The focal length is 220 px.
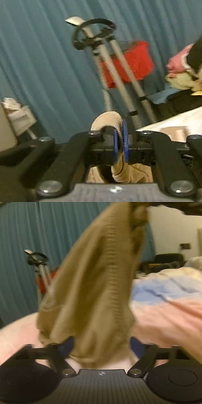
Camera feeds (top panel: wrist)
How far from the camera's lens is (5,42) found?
1.807 metres

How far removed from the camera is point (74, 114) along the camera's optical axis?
192.2 cm

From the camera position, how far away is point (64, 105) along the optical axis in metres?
1.913

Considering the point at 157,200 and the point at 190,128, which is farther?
the point at 190,128

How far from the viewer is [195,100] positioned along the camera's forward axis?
1127 mm

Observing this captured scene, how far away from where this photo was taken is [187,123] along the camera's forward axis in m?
0.581

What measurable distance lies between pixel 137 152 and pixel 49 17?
1.740 meters

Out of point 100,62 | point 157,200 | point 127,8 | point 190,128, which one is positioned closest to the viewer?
point 157,200

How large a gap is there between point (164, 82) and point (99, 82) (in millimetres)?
514

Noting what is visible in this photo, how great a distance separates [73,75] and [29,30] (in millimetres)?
522

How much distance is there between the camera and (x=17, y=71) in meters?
1.900

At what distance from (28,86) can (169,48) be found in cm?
123.8

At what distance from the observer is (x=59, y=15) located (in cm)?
162.2

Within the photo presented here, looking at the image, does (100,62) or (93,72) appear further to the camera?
(93,72)

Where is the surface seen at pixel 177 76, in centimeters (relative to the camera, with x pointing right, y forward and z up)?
(47.9, 134.2, 14.4)

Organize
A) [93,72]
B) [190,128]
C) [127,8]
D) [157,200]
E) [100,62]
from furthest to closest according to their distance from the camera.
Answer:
[93,72] > [127,8] > [100,62] > [190,128] > [157,200]

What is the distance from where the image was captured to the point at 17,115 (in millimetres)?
1847

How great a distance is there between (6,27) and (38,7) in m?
0.370

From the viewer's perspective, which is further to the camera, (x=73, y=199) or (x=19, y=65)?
(x=19, y=65)

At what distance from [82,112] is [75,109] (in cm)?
6.9

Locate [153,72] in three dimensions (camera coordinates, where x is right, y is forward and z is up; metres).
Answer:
(0.379, 1.574, 0.200)

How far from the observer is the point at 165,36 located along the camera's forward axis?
1511 mm

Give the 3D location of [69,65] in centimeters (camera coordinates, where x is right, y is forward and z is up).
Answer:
(-25.1, 177.0, 28.0)
